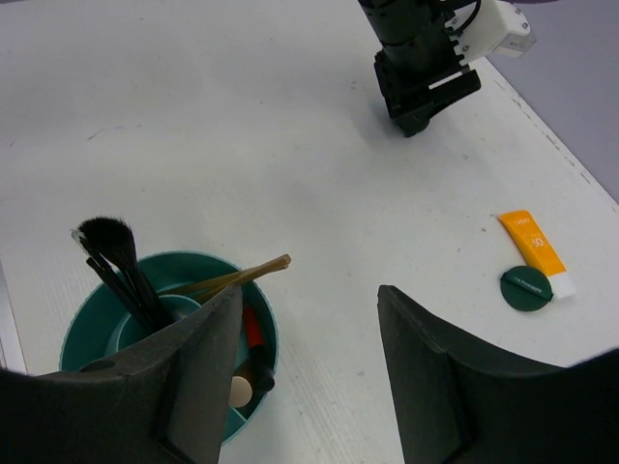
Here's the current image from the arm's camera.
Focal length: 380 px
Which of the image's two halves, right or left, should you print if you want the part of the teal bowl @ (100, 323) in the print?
left
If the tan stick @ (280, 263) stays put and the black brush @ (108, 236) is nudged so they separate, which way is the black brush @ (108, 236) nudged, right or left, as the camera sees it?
left
